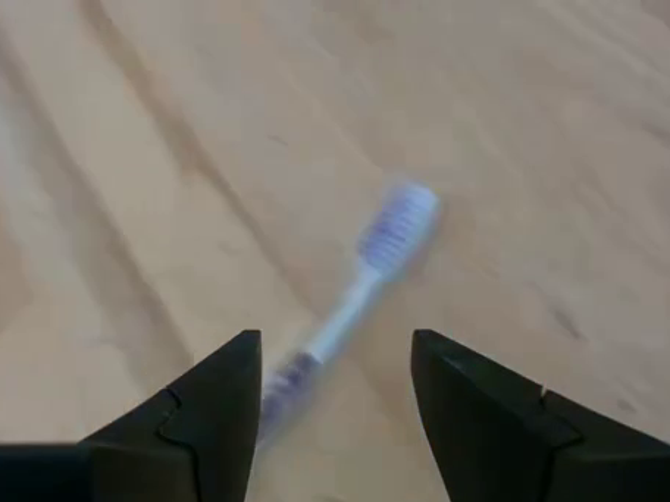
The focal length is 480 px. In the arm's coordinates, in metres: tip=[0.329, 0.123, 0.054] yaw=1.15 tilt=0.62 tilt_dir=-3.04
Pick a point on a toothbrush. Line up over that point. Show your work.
Toothbrush: at (362, 294)
Where the gripper would land: (376, 346)
Error right in the image ≈ -0.005 m
Error up in the image ≈ 0.019 m
Image right, in the arm's axes = (cos(yaw), sin(yaw)) = (cos(1.15), sin(1.15)) = (0.408, 0.913)
Image up, in the arm's axes = (-sin(yaw), cos(yaw)) = (-0.913, 0.408)
Move = error right · image right + error up · image up = -0.005 · (0.408, 0.913) + 0.019 · (-0.913, 0.408) = (-0.019, 0.003) m
Target = tip + move = (0.329, 0.123) + (-0.019, 0.003) = (0.310, 0.126) m
Distance to move = √((-0.019)² + 0.003²) = 0.019 m
Lined up before moving (within 0.02 m)? 0.019 < 0.02, so yes
